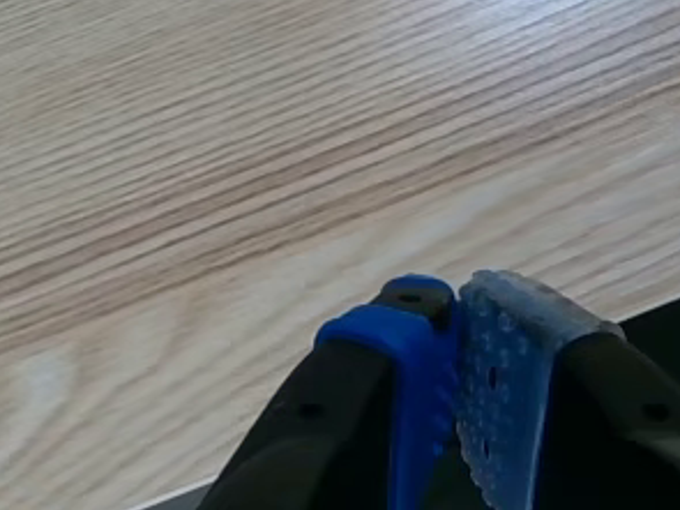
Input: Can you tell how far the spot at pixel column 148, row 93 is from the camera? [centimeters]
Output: around 18.2cm
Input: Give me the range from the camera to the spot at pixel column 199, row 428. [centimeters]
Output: around 17.2cm
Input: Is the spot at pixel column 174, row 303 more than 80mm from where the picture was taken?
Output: yep
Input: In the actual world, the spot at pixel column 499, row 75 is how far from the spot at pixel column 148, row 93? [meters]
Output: around 0.069m
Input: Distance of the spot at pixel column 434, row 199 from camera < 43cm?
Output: yep
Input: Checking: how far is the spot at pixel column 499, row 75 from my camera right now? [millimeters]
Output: around 178mm
